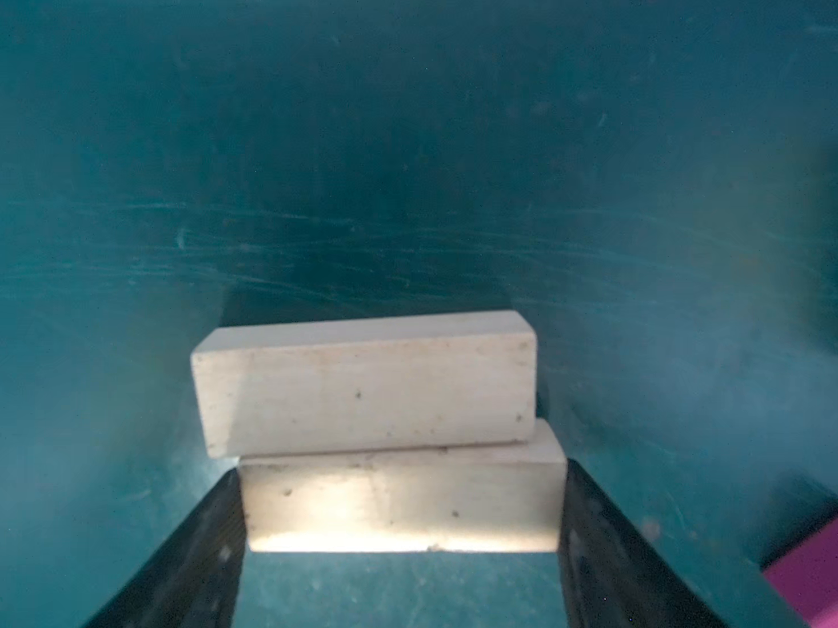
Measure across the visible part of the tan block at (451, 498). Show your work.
Real span ≈ 7.3 cm
Edge pixels: (245, 524), (565, 485)
Span in pixels = sqrt((565 - 245)^2 + (524 - 485)^2) = 322 px
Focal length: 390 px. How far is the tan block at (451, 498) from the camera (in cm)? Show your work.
Distance from the camera = focal length * real span / span in pixels = 390 * 7.3 / 322 = 8.8 cm
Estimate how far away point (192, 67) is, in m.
0.084
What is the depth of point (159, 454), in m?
0.105
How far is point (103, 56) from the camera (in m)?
0.083
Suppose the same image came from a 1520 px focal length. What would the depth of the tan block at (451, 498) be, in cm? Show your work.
Distance from the camera = focal length * real span / span in pixels = 1520 * 7.3 / 322 = 34.5 cm
